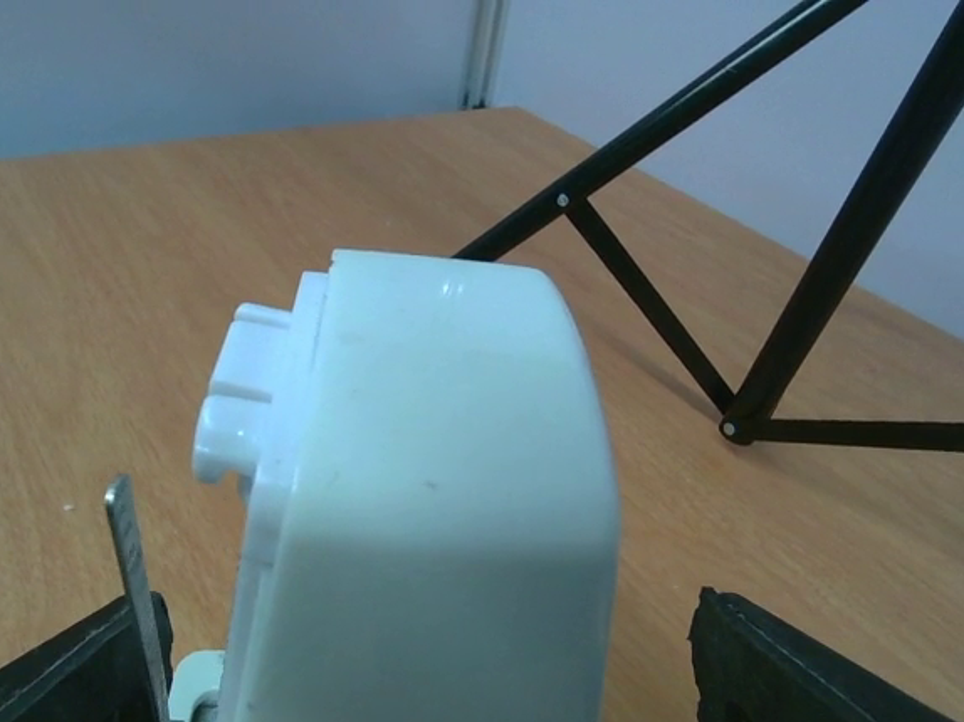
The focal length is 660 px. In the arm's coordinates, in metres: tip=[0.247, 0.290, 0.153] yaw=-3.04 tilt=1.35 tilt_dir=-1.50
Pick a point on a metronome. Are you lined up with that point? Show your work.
Metronome: at (430, 538)
Going straight down, the gripper lands at: (429, 632)
Error right in the picture ~ -0.006 m
Error up in the picture ~ -0.022 m, after correcting for the viewing angle (in raw pixels, the point is above the landing spot)
Picture right, in the arm's axes = (cos(yaw), sin(yaw)) = (cos(-3.04), sin(-3.04)) = (-0.995, -0.101)
Picture up, in the arm's axes = (-sin(yaw), cos(yaw)) = (0.101, -0.995)
Move = error right * picture right + error up * picture up = -0.006 * (-0.995, -0.101) + (-0.022) * (0.101, -0.995) = (0.004, 0.022) m
Target = tip + move = (0.247, 0.290) + (0.004, 0.022) = (0.251, 0.312) m
Distance to move = sqrt(0.004**2 + 0.022**2) = 0.022 m
Lined up (within 0.02 m)? 0.022 >= 0.02, so no
